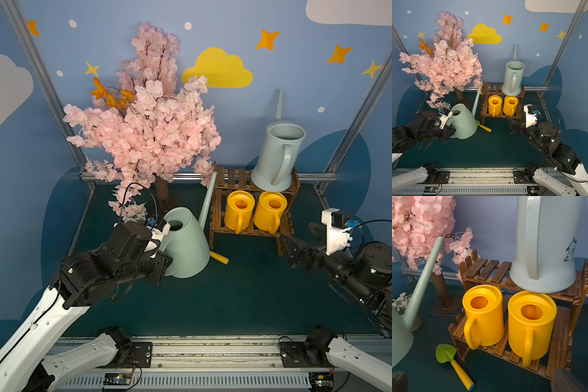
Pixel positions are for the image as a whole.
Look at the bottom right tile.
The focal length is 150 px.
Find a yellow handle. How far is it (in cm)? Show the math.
Location: (455, 365)
Edge pixels: (453, 360), (472, 388)
Span in pixels = sqrt((472 - 453)^2 + (388 - 360)^2) = 34 px
Actual span ≈ 10.5 cm
Distance = focal length * actual span / span in pixels = 150 * 10.5 / 34 = 46.3 cm
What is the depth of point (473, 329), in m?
0.35
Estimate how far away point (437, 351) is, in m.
0.57
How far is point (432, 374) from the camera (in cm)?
51.9
